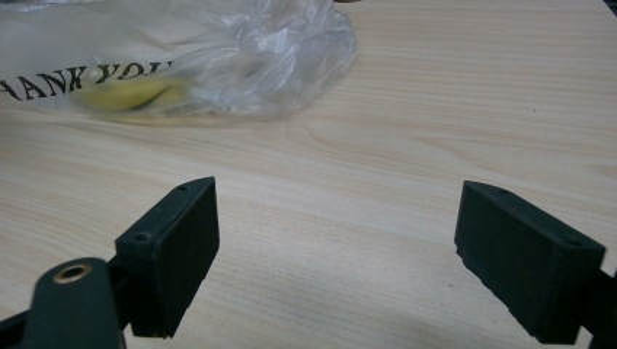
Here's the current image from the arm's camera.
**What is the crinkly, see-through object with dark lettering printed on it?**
A plastic bag

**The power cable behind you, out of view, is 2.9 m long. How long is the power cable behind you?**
2.9 m

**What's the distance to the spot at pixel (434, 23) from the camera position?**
30 cm.

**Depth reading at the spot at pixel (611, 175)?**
15 cm.

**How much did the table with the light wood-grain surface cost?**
I can't tell what the table cost from the photo.

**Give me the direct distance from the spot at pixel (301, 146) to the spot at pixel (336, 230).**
6 cm.

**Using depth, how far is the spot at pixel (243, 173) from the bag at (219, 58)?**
11 cm.

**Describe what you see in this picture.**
Two black gripper fingers are spread open above a light wood-grain surface, with a clear plastic bag holding something yellow at the upper left.

